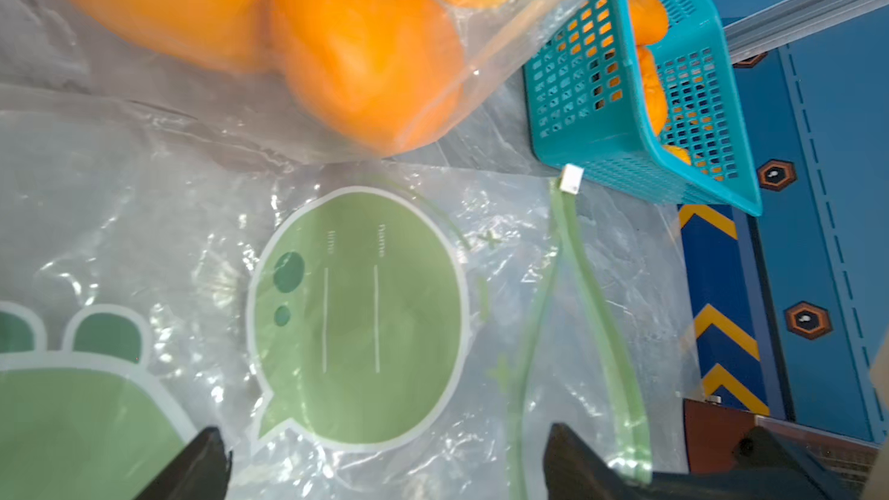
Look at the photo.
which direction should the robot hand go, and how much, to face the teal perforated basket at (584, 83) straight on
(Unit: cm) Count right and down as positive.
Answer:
(15.7, -3.0)
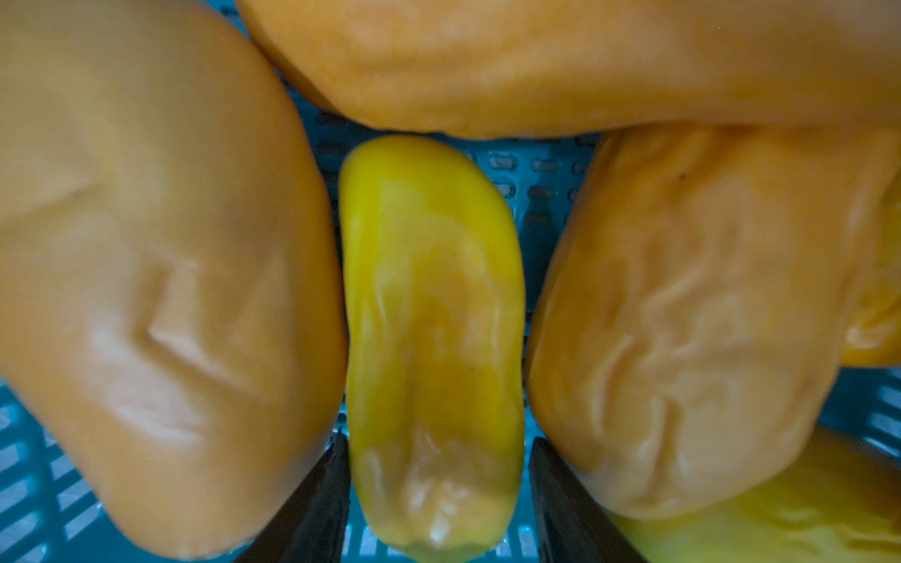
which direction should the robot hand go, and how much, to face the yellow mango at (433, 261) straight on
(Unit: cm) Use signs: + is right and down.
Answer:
(-0.2, -5.8)
